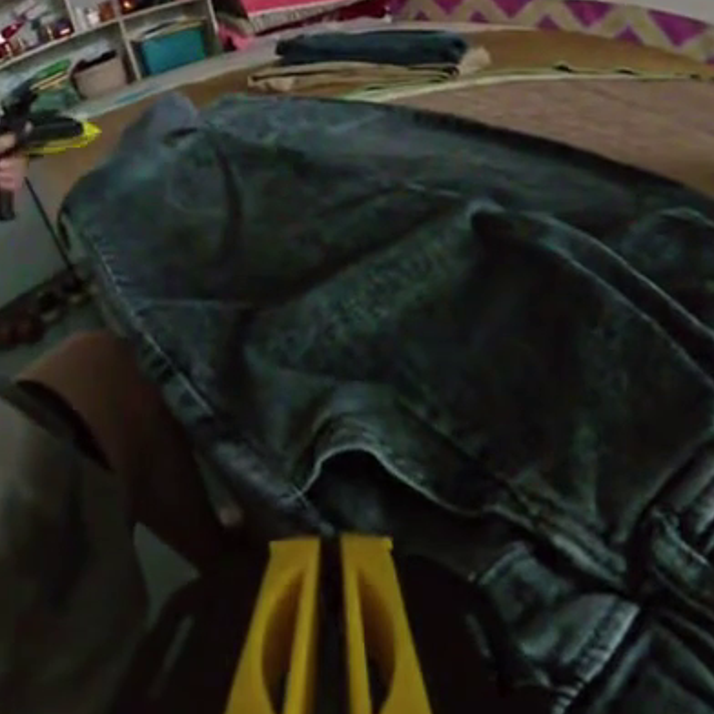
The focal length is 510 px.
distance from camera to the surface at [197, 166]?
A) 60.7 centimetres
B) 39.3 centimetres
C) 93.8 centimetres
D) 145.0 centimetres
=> A
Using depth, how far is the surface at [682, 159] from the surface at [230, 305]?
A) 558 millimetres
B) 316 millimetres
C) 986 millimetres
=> A
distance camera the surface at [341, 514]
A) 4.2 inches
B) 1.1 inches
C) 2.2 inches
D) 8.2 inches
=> D
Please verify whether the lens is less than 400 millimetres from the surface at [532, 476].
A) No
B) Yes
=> B
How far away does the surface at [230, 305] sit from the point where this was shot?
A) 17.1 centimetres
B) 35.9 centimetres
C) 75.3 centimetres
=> B
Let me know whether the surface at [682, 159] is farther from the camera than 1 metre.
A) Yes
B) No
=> B
